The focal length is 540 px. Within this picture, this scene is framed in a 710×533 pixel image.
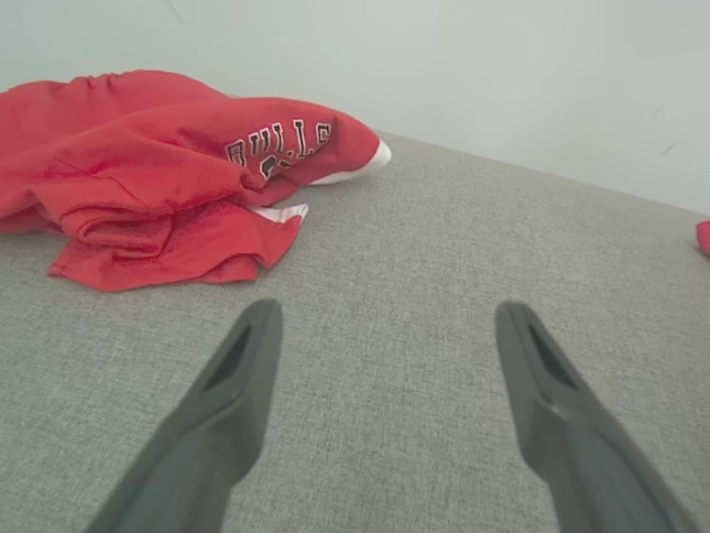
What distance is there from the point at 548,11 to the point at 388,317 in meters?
0.444

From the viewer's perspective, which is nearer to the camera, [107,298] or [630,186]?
[107,298]

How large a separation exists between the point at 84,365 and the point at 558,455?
186 mm

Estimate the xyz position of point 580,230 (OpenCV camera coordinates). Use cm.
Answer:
(14.6, -2.3, 34.5)

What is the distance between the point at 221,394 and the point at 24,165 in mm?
211

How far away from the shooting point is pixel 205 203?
0.259 metres

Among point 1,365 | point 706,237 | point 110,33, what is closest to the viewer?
point 1,365

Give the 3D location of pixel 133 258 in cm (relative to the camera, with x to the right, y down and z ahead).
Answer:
(-10.1, -0.4, 24.7)

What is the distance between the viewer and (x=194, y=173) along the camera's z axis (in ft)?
0.815

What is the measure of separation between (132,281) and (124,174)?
1.89 inches

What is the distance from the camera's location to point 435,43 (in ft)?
1.872

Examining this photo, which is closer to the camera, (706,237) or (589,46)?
(706,237)

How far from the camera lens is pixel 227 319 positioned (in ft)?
0.763

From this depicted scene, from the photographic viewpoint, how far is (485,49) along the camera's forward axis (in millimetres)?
566

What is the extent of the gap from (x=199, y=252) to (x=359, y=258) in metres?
0.079

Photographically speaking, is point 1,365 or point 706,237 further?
point 706,237

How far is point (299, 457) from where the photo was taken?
0.191 metres

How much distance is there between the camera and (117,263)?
0.802ft

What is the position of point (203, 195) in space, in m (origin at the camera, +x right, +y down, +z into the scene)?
(-0.071, -0.033, 0.252)

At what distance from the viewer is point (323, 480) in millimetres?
186

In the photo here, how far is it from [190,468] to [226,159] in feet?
0.722

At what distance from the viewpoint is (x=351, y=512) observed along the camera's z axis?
180 mm

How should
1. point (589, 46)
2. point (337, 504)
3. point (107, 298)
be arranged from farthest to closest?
point (589, 46) → point (107, 298) → point (337, 504)
